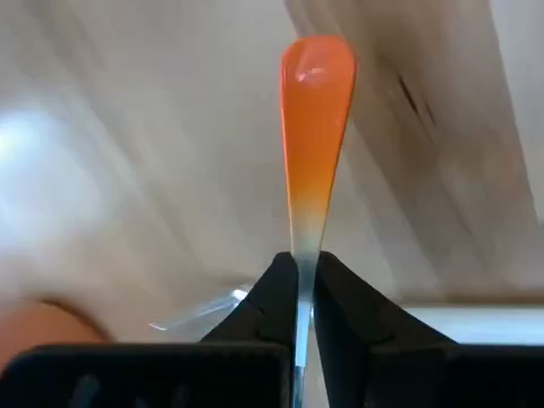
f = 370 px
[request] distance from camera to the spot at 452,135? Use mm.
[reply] 90 millimetres.
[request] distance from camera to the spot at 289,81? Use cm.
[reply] 8.3 centimetres.
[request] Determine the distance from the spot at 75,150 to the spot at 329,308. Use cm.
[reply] 9.2 centimetres.
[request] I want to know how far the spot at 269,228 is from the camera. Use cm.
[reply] 11.3 centimetres.
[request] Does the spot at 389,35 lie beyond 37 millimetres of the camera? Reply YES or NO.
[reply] YES.
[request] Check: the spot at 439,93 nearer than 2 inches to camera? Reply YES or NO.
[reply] NO.
